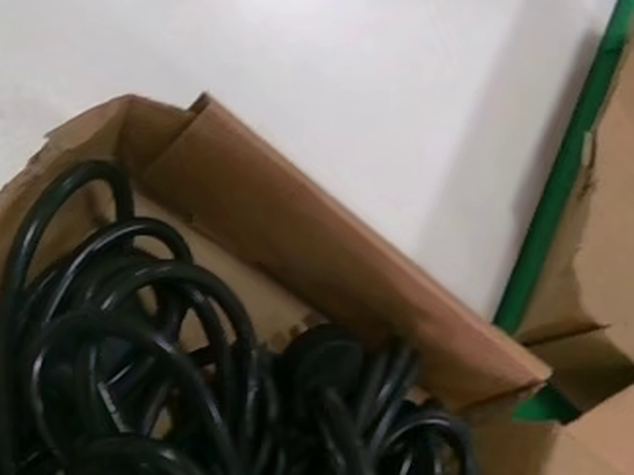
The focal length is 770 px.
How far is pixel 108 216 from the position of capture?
277 mm

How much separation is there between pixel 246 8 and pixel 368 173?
0.302 ft

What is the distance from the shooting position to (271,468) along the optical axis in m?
0.248

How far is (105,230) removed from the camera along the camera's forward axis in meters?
0.255

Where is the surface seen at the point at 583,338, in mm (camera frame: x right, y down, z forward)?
(115, 44, 332)

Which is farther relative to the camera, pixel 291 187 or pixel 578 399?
pixel 578 399

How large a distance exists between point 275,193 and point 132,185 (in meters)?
0.057

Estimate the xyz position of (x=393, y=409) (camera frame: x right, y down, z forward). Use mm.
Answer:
(27, 62, 274)

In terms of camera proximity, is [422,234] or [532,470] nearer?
[532,470]

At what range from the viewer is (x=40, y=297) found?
0.797ft

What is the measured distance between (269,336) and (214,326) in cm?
4.9

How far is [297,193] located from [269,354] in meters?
0.058

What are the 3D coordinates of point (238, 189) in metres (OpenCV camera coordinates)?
(-0.028, -0.017, 0.276)

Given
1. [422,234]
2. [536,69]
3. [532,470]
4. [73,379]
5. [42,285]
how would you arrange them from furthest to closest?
[536,69] > [422,234] > [532,470] > [42,285] > [73,379]

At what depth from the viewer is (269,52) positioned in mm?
353

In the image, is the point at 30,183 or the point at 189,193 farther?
the point at 189,193

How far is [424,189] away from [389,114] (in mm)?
40

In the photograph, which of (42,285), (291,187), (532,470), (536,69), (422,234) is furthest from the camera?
(536,69)

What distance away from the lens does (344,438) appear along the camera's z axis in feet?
0.762

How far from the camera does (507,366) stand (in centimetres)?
30.7

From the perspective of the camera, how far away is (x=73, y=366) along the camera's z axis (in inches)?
8.53

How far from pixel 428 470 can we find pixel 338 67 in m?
0.192

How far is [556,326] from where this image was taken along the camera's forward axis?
1.120 ft
